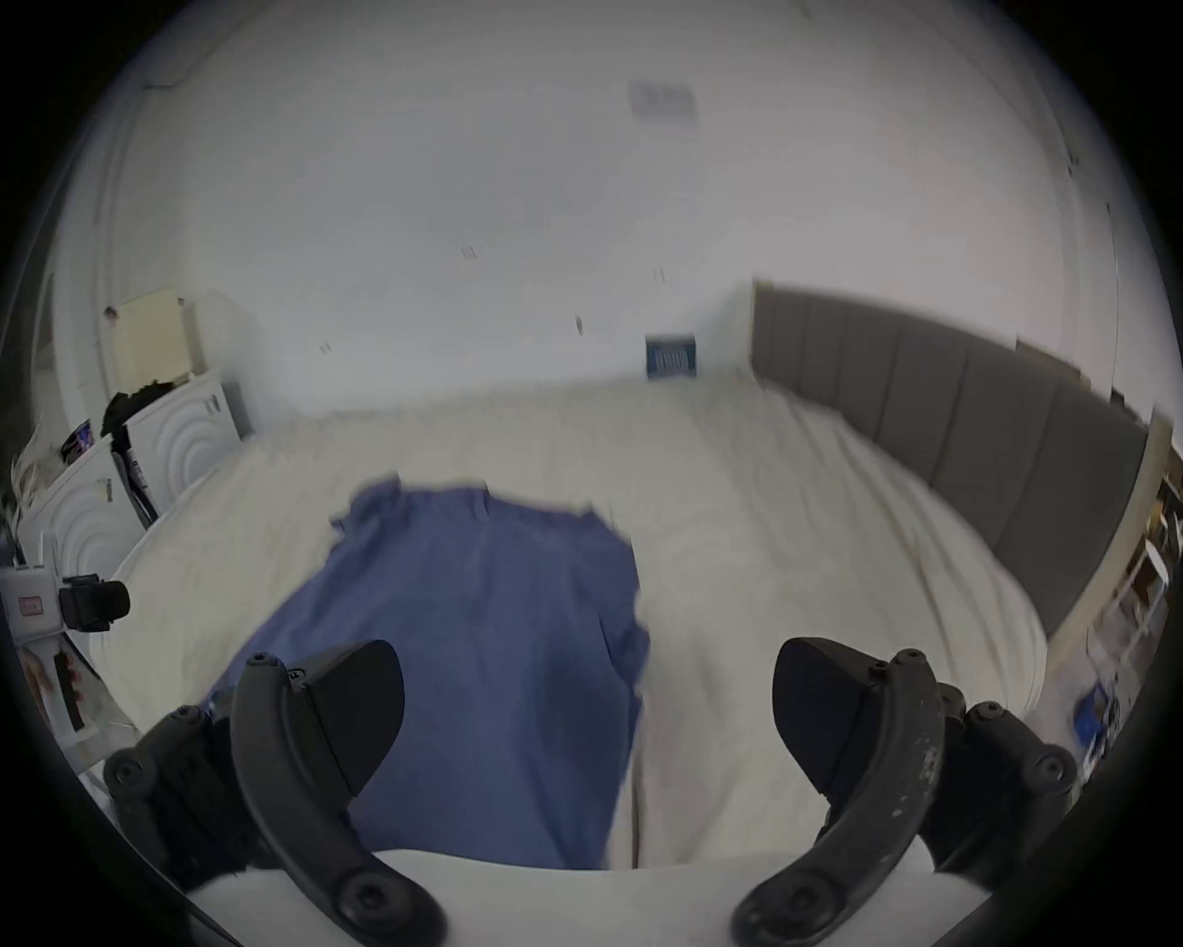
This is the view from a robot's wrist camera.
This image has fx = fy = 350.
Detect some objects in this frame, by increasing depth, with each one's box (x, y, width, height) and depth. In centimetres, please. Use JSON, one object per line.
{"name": "blue shirt", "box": [213, 480, 436, 389], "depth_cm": 31.2}
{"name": "dark blue box", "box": [646, 335, 50, 44], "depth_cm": 114.9}

